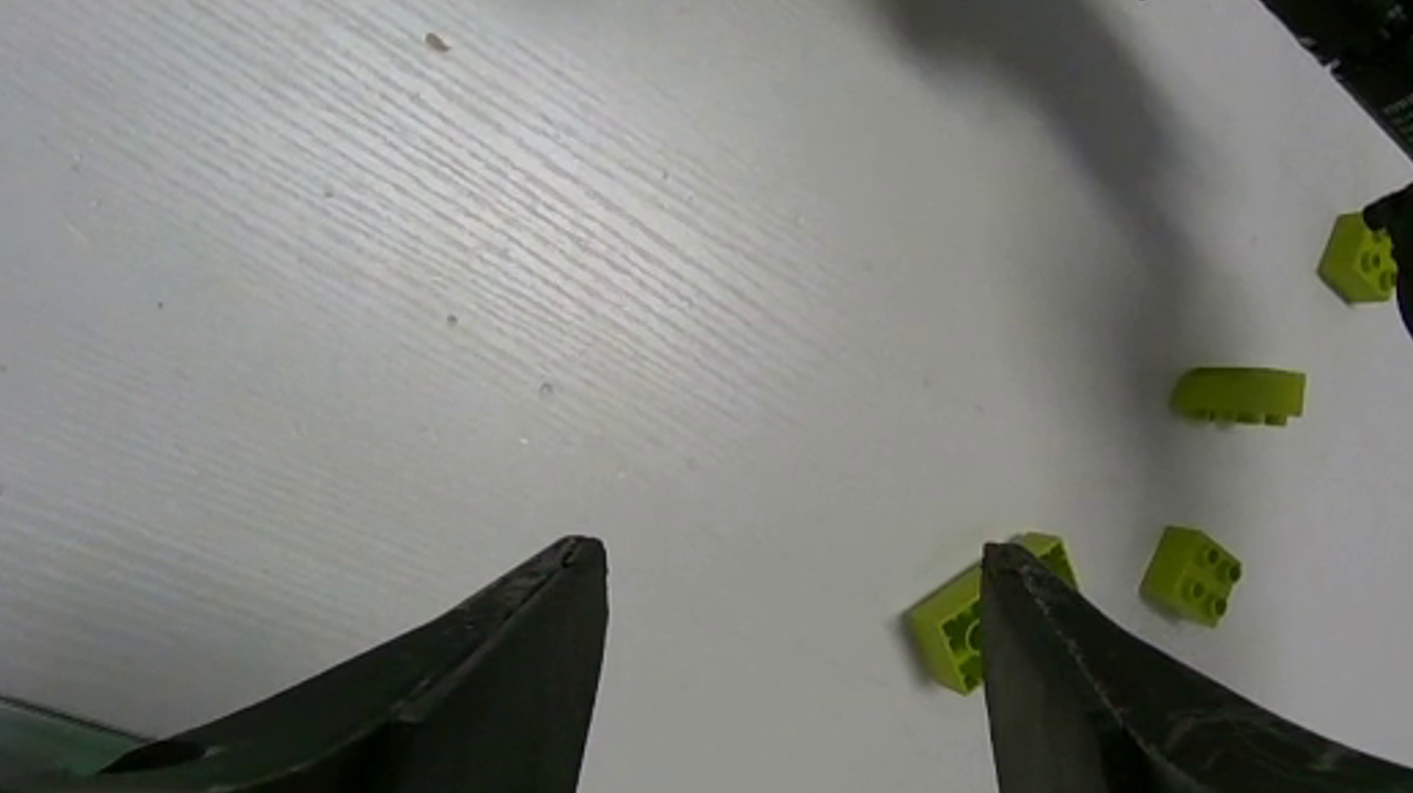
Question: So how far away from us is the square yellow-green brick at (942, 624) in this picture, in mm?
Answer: 389 millimeters

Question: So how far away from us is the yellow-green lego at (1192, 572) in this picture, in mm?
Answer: 452 millimeters

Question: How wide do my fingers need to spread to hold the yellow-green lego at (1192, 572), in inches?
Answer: 1.4 inches

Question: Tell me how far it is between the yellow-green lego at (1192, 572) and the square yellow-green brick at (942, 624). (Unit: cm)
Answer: 12.9 centimeters

